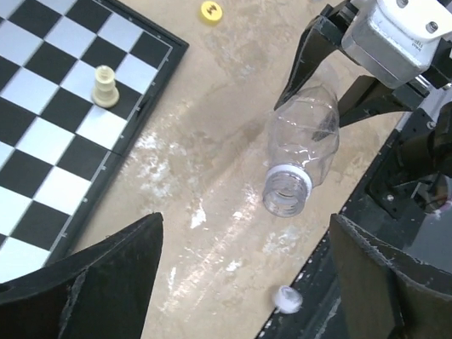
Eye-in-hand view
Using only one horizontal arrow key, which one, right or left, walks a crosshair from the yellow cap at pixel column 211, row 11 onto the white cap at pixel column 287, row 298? right
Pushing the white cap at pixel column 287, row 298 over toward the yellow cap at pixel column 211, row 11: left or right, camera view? left
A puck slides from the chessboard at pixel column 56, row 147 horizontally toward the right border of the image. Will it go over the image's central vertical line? yes
